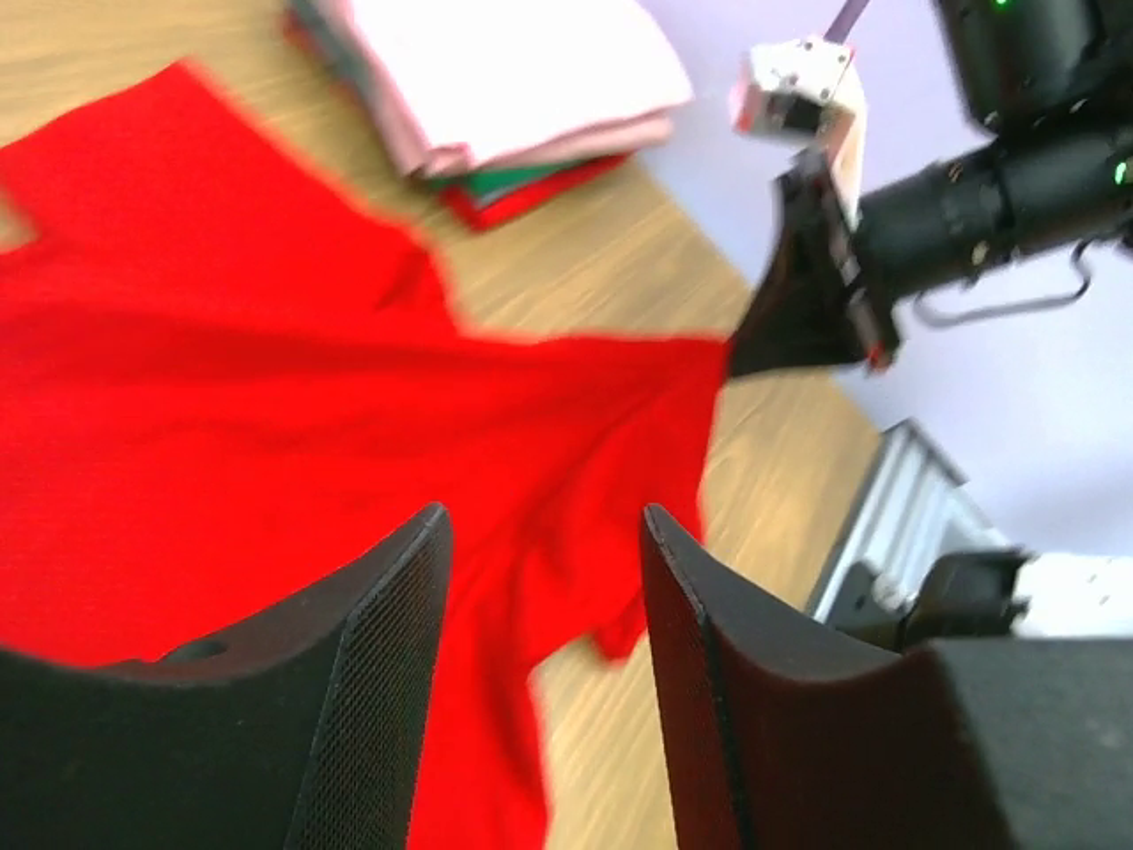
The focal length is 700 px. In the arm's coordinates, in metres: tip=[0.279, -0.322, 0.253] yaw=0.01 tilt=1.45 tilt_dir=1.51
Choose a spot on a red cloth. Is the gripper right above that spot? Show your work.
Red cloth: at (241, 381)
Going straight down, the gripper lands at: (304, 702)
Gap right in the image ≈ -0.066 m
Gap up in the image ≈ 0.158 m
Image right, in the arm's axes = (cos(yaw), sin(yaw)) = (cos(0.01), sin(0.01)) = (1.000, 0.010)
Image up, in the arm's axes = (-sin(yaw), cos(yaw)) = (-0.010, 1.000)
Move = gap right * image right + gap up * image up = -0.066 * (1.000, 0.010) + 0.158 * (-0.010, 1.000) = (-0.068, 0.157) m
New position = tip + move = (0.279, -0.322) + (-0.068, 0.157) = (0.211, -0.165) m
Distance to move = sqrt((-0.068)^2 + 0.157^2) = 0.171 m
Lined up (within 0.02 m)? 0.171 >= 0.02, so no
